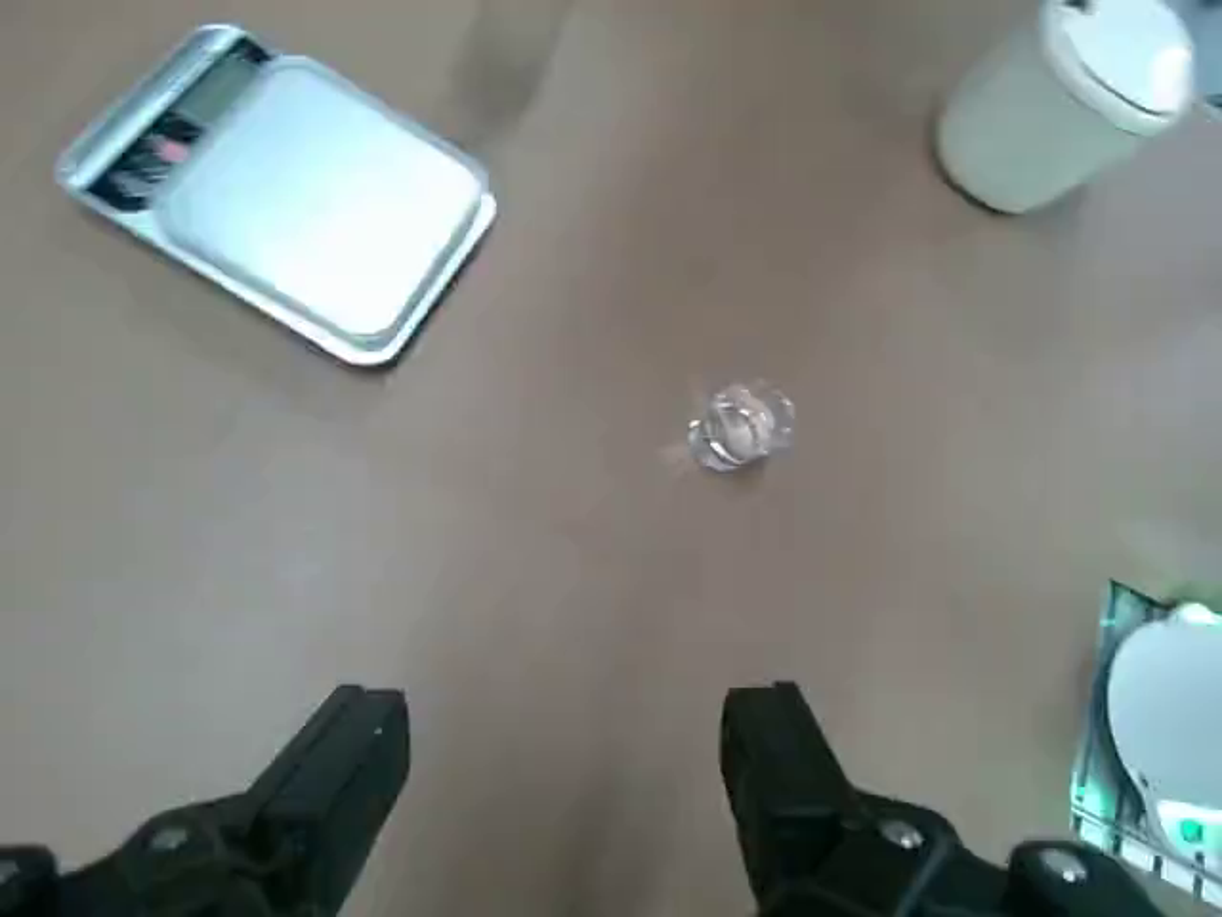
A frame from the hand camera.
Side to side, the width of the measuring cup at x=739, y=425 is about 0.057 m.
